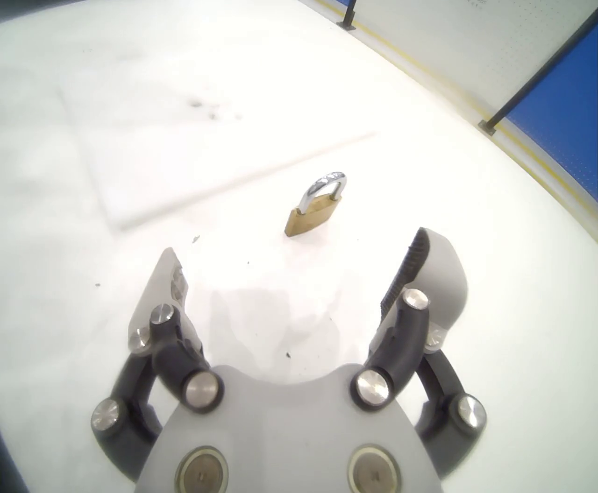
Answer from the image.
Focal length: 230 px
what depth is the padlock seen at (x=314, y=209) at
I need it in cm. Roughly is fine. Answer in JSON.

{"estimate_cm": 18}

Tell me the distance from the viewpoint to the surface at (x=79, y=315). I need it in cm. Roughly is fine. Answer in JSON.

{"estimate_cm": 14}

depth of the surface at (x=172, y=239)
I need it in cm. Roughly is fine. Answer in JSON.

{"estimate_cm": 17}

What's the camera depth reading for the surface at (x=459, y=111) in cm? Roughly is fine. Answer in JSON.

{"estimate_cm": 155}

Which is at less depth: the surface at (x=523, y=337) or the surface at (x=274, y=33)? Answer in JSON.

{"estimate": "surface at (x=523, y=337)"}

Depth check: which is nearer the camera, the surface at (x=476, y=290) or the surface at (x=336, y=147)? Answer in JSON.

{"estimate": "surface at (x=476, y=290)"}

